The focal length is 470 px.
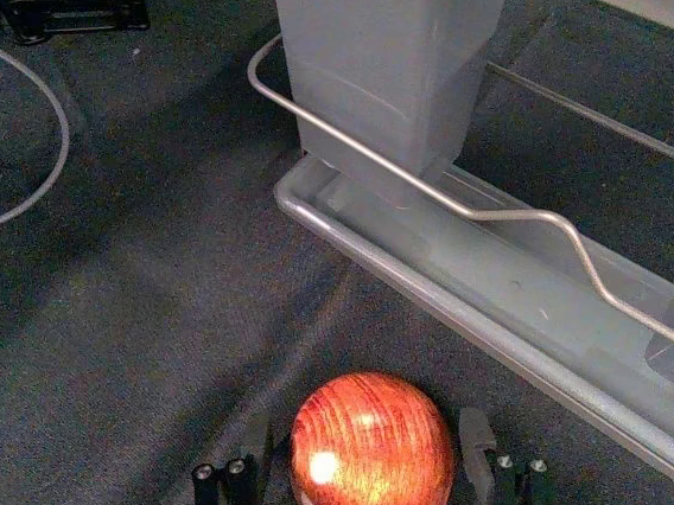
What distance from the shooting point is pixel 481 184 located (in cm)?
22.9

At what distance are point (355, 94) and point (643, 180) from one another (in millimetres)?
182

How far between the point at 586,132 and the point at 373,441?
210 millimetres

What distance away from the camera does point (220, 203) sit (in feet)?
0.80

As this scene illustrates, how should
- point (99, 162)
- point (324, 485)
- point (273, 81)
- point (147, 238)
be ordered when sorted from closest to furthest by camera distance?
point (324, 485) < point (147, 238) < point (99, 162) < point (273, 81)

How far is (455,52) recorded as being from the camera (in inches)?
5.16

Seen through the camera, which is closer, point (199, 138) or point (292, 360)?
point (292, 360)

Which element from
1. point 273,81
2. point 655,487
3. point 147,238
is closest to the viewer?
point 655,487

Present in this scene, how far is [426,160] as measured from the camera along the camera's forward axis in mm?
166

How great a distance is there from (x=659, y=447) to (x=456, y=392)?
0.243ft

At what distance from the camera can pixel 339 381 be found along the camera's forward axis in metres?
0.19

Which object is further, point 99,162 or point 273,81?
point 273,81

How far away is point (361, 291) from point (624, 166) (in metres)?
0.16

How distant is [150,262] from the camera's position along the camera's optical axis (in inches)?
9.05

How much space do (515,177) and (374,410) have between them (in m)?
0.15

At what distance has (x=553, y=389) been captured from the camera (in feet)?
0.62

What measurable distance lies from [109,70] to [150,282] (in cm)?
15.6

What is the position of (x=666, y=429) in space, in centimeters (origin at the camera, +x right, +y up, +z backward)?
(12.8, -6.9, -18.1)

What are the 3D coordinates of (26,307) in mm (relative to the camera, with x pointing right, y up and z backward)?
(-149, -26, -221)

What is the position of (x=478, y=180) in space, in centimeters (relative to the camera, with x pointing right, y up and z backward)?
(7.0, 3.5, -23.0)

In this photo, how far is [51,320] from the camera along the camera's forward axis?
0.22 meters

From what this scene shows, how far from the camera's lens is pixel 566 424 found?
0.19 metres
